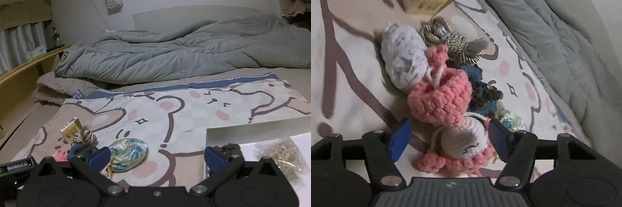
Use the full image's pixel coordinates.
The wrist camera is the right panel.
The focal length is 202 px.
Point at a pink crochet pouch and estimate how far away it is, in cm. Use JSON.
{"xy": [440, 98], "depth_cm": 15.3}
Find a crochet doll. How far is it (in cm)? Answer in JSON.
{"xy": [464, 146], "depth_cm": 16.9}
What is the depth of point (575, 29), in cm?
92.5
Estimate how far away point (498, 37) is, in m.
0.45
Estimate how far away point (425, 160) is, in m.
0.17
